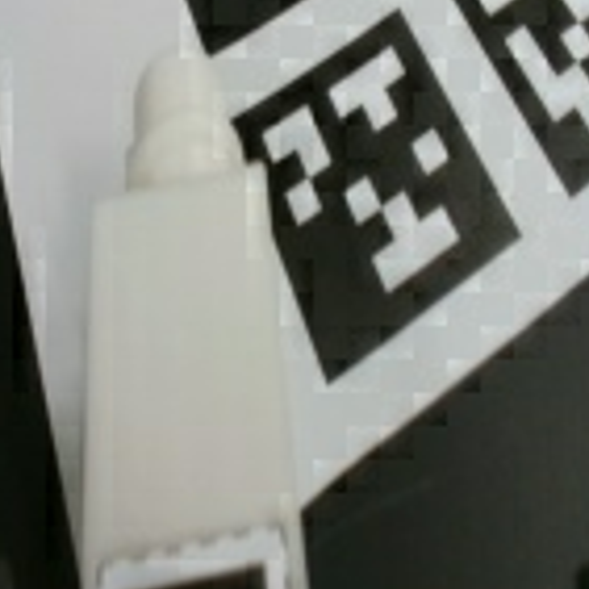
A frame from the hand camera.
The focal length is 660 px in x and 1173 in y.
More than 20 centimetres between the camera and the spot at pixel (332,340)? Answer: nope
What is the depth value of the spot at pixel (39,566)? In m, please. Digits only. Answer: 0.120
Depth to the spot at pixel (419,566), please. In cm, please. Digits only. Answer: 12.0
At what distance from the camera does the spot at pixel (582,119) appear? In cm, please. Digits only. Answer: 15.7
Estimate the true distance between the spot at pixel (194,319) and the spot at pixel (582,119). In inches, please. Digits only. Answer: 4.0
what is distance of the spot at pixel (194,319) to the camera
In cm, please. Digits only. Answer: 10.2
